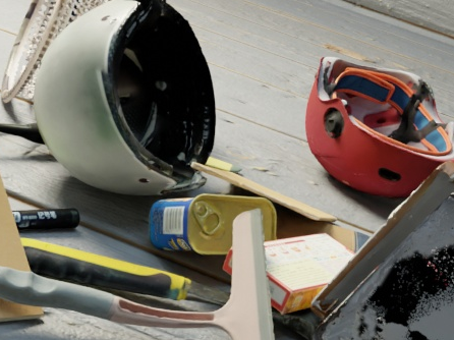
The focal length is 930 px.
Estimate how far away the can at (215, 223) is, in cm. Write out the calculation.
Opposite edges: (149, 224), (276, 224)
Real span ≈ 12.6 cm
Apparent span = 276 - 149 = 127 px
Depth = focal length · real span / apparent span = 930 · 12.6 / 127 = 92.3 cm
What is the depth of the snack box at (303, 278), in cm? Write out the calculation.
Opposite edges: (264, 254), (354, 254)
Real span ≈ 8.4 cm
Apparent span = 354 - 264 = 90 px
Depth = focal length · real span / apparent span = 930 · 8.4 / 90 = 86.8 cm
